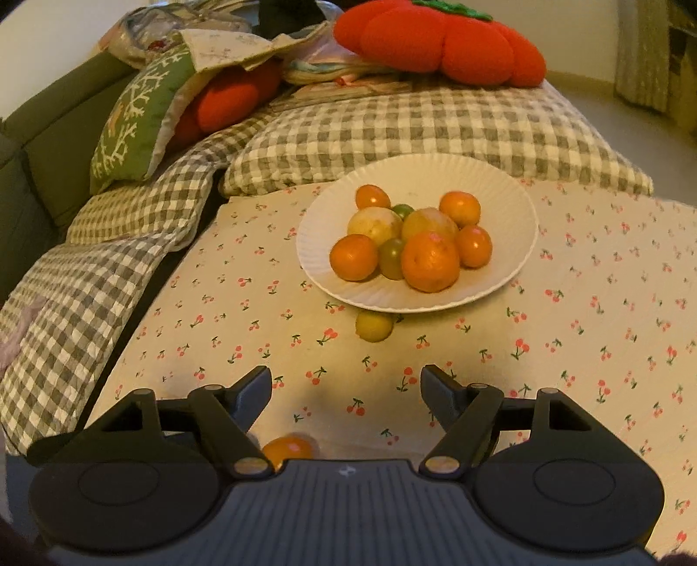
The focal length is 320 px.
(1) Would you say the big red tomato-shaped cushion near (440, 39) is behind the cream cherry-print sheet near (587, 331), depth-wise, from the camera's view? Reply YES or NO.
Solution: YES.
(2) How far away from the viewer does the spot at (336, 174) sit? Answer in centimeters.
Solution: 40 centimeters or so.
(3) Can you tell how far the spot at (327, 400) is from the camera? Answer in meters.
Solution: Looks like 0.23 meters.
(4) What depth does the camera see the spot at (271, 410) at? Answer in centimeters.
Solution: It's roughly 23 centimeters from the lens.
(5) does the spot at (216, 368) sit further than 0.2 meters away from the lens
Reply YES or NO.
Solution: YES.
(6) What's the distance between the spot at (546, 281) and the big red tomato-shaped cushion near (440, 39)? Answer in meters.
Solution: 0.36 meters
